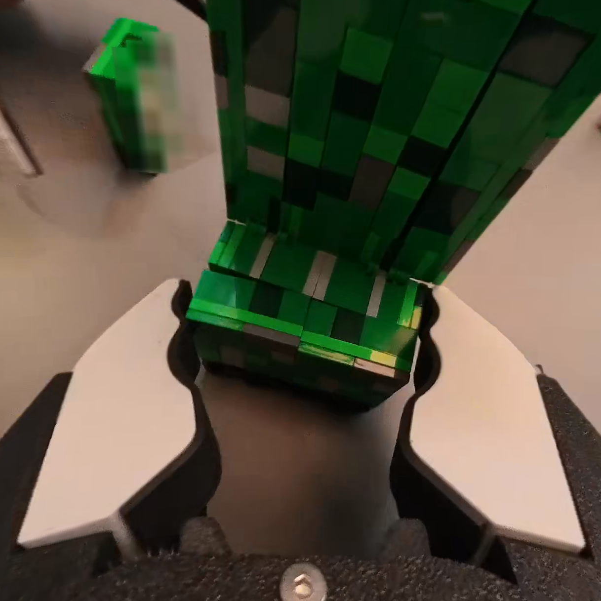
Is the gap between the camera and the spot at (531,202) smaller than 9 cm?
No
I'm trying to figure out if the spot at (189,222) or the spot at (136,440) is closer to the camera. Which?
The spot at (136,440)
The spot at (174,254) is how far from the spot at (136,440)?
11.2 cm
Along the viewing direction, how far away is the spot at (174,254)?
17.2 cm
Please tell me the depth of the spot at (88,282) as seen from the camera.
16.3 cm
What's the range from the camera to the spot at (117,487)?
6.4 cm
